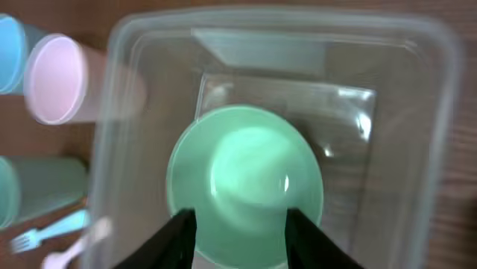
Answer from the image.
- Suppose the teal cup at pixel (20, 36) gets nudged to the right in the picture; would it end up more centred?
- yes
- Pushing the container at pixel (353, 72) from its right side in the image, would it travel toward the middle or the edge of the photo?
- the middle
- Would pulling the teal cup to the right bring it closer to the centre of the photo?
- yes
